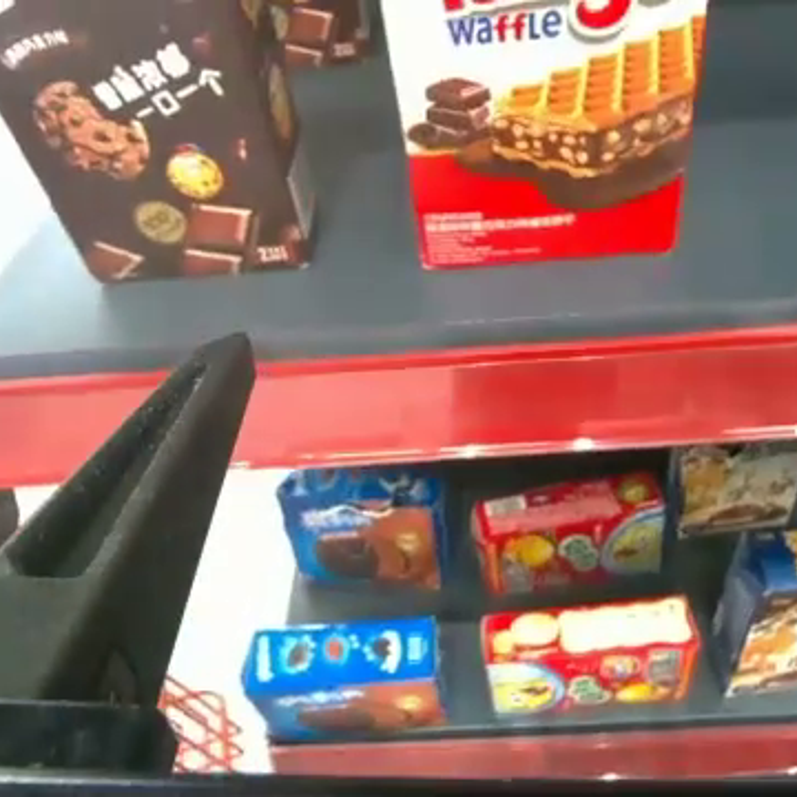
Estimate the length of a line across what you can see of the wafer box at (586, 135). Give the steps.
Actual span ≈ 9.1 cm
Endpoints: (406, 135), (689, 135)
Span in the image = 689 − 406 = 283 px
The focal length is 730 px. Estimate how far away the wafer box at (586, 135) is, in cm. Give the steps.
Distance from the camera = focal length × actual span / span in the image = 730 × 9.1 / 283 = 23.5 cm
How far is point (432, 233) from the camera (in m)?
0.259
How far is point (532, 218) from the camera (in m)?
0.255
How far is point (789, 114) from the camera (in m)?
0.337
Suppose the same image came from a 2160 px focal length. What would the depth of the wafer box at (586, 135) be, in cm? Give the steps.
Distance from the camera = focal length × actual span / span in the image = 2160 × 9.1 / 283 = 69.5 cm
